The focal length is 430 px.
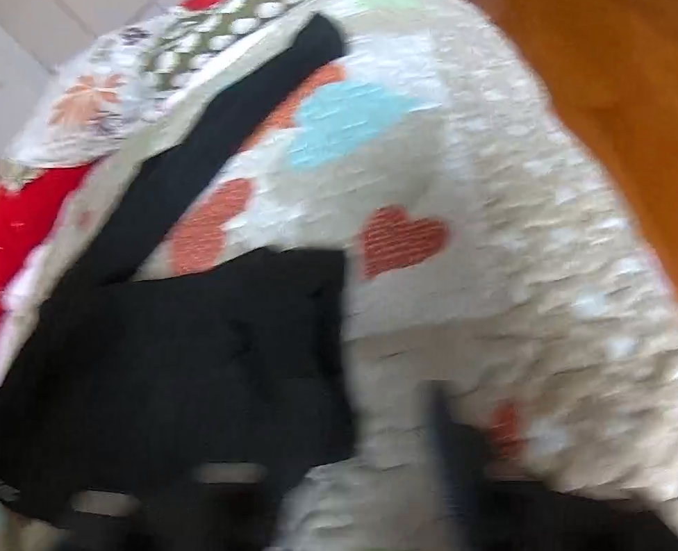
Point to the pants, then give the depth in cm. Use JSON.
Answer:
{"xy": [187, 350], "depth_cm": 22.0}

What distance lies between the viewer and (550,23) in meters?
1.119

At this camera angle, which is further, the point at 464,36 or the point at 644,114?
the point at 644,114

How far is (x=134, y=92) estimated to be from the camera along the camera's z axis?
2.436 ft

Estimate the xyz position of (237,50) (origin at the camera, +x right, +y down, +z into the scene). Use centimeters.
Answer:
(-16.3, -35.3, 59.4)

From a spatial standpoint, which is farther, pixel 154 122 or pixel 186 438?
pixel 154 122

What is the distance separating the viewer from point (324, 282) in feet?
0.649

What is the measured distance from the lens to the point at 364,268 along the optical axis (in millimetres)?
196

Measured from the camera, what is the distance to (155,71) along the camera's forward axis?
0.644 metres

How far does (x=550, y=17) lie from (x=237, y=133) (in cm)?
136.9

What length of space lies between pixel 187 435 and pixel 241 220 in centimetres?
14.2

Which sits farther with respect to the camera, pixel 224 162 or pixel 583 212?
pixel 224 162

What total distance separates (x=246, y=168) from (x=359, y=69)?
0.113m

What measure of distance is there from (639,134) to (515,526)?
1.004m

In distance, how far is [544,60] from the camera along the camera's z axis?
104.0cm

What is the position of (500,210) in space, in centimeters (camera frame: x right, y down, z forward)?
(7.5, -3.1, 18.7)

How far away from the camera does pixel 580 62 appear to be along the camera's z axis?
95.7cm

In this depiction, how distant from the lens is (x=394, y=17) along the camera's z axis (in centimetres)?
35.5
